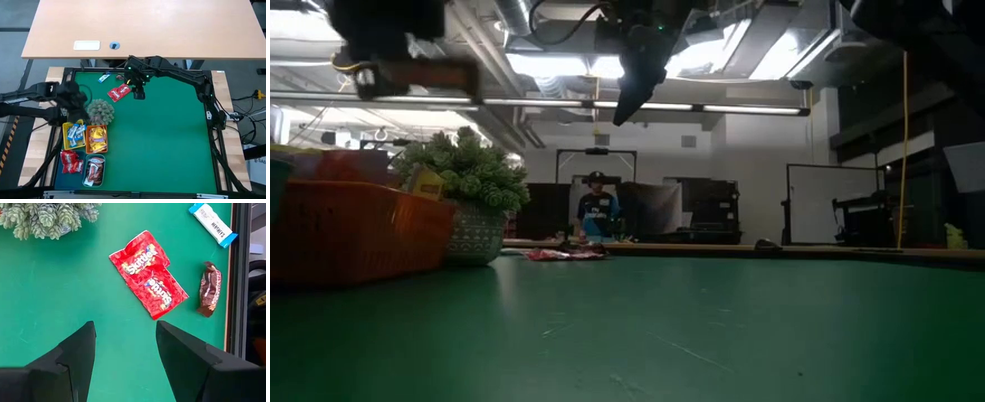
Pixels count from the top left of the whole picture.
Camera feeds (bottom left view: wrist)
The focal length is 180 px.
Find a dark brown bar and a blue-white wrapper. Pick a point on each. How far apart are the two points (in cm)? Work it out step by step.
Dark brown bar: pixel (209, 288), depth ≈ 29.6 cm
Blue-white wrapper: pixel (213, 223), depth ≈ 31.5 cm
Difference across the image ≈ 11.9 cm
Depth difference = 31.5 - 29.6 = 1.9 cm
Distance = √(difference across the image² + depth difference²) = √(11.9² + 1.9²) = 12.1 cm
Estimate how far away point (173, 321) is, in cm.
31.0
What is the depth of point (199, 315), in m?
0.315
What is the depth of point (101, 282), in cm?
30.5
